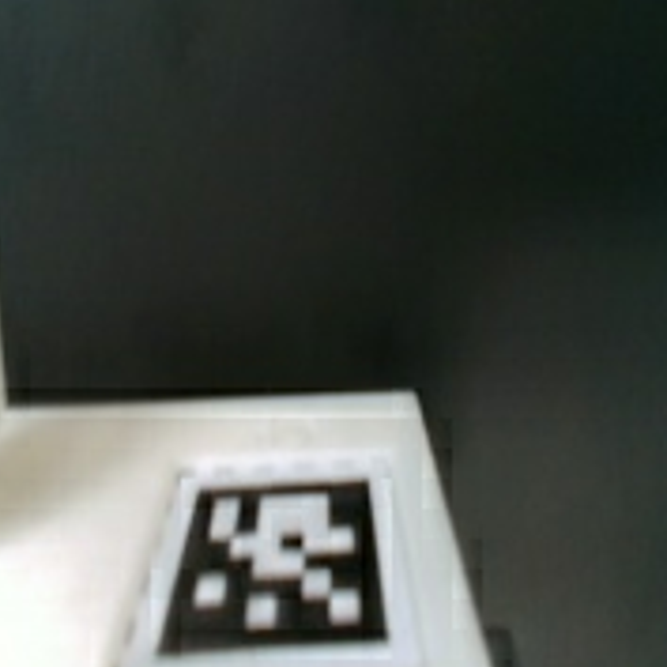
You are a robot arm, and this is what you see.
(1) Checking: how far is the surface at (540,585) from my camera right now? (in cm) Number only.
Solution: 10.8
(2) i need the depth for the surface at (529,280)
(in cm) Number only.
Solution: 9.9
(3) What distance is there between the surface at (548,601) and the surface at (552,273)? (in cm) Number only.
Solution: 3.5
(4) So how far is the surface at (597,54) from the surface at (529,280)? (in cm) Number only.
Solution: 2.2
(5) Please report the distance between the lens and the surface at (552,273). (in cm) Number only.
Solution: 9.9
